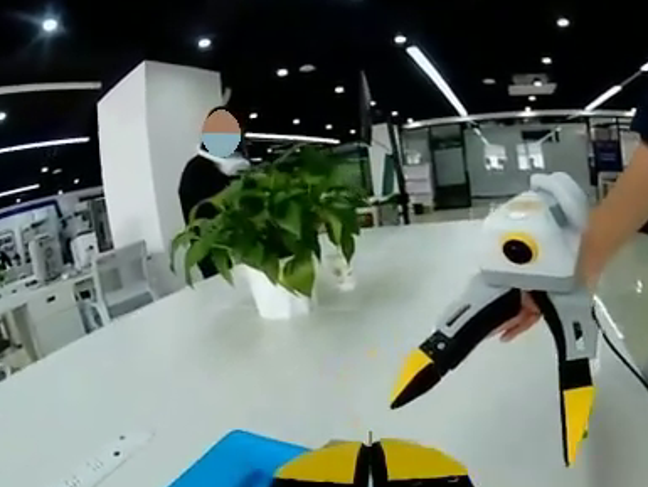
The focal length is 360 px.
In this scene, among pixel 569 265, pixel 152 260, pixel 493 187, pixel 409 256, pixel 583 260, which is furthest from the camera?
pixel 493 187

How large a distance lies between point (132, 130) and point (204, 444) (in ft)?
10.943

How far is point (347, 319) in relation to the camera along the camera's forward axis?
25.92 inches

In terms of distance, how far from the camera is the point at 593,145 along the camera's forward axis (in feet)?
14.886

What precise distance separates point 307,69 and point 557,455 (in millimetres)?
4645

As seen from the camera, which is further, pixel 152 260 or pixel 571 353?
pixel 152 260

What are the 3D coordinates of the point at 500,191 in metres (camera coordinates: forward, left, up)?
(5.234, -2.834, 0.907)

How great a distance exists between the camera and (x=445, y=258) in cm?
99.2

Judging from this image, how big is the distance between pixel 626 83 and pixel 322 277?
245.63 inches

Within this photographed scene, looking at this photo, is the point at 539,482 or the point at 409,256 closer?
the point at 539,482

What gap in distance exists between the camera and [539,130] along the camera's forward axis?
4.883 meters

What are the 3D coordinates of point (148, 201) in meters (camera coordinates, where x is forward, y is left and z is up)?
(2.895, 1.567, 0.402)

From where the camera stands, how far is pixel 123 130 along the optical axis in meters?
2.959

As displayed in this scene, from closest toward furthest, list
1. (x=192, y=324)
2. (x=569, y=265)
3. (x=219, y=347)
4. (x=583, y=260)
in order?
(x=569, y=265)
(x=583, y=260)
(x=219, y=347)
(x=192, y=324)

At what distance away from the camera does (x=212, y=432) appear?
36.2 cm

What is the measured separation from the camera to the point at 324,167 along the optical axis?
700 mm

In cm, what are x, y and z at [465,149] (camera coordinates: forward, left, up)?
(534.9, -225.8, 158.9)

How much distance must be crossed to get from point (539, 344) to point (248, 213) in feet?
1.731

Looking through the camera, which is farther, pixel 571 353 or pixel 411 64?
pixel 411 64

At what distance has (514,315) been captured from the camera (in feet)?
0.853

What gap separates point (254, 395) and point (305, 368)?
8.9cm

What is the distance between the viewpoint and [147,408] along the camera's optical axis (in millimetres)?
425

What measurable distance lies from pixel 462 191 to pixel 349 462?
5792mm
